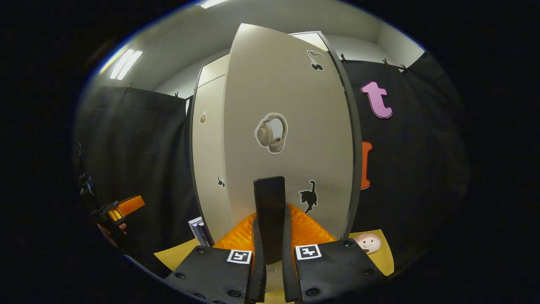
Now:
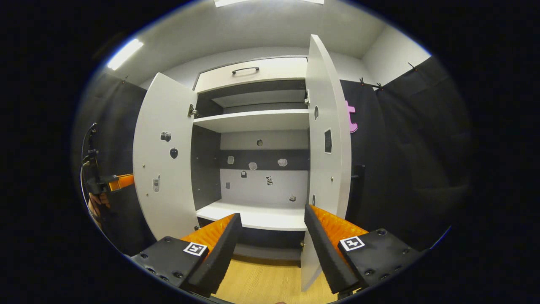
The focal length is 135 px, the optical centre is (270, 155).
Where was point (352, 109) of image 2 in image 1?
[384, 92]
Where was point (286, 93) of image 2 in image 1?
hidden
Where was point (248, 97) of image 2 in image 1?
hidden
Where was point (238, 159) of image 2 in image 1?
hidden
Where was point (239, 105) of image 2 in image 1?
hidden
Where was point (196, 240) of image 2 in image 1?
on the gripper
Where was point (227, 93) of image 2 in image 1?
hidden
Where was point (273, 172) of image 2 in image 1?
hidden
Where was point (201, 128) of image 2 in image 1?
hidden
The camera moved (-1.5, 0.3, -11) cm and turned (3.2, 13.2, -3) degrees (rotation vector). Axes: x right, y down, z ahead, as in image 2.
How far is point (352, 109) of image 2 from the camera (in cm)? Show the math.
Same point in image 1: (384, 92)
Lens distortion: too large to triangulate
Depth by eye ≈ 81.5 cm
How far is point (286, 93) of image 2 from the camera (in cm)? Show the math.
Same point in image 1: hidden, so can't triangulate
Depth by eye ≈ 57.9 cm
